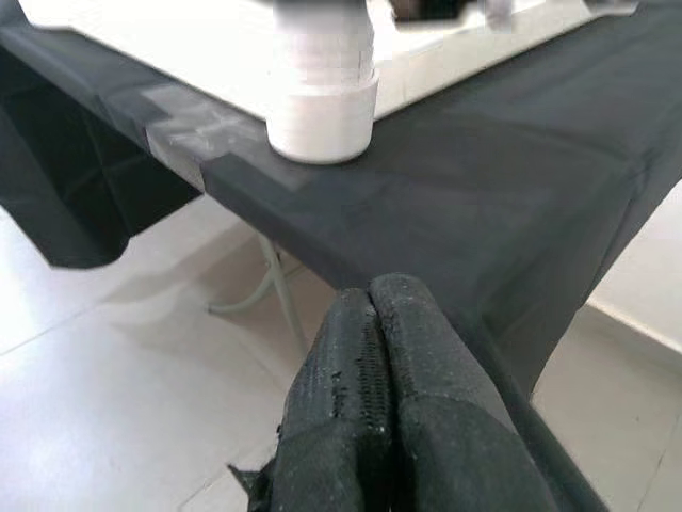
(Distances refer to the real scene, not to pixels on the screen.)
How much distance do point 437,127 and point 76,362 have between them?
873 mm

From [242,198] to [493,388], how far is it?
189 millimetres

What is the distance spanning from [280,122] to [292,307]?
1.905 ft

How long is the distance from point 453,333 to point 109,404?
0.895m

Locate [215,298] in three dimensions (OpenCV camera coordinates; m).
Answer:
(-0.303, 0.097, 1.023)

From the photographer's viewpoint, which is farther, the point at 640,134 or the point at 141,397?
the point at 141,397

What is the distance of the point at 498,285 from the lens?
0.185 metres

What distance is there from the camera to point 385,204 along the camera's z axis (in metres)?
0.223

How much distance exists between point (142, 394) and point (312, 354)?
34.40 inches

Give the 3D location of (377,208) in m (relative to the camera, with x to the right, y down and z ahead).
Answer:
(0.017, -0.025, 0.221)

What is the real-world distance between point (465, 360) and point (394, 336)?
1.1cm

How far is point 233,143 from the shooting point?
259 mm

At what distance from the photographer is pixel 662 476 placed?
765 millimetres

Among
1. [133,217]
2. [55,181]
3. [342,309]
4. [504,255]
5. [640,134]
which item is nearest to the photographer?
[342,309]

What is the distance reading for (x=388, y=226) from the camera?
21.1cm

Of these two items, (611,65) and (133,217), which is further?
(133,217)

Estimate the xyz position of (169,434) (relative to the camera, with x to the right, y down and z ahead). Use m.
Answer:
(-0.311, 0.318, 0.770)

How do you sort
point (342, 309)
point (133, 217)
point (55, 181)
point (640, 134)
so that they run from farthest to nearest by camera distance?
point (133, 217) → point (55, 181) → point (640, 134) → point (342, 309)

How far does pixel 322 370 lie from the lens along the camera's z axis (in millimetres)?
63

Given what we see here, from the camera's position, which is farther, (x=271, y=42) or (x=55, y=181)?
(x=55, y=181)

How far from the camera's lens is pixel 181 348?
90.0 cm

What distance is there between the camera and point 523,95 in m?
0.318

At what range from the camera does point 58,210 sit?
2.505ft
